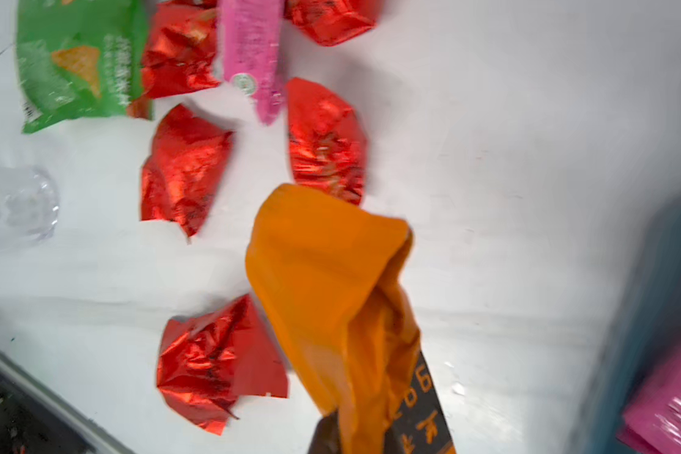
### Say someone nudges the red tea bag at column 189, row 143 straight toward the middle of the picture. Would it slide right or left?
Right.

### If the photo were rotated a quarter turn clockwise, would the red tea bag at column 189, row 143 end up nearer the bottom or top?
Top.

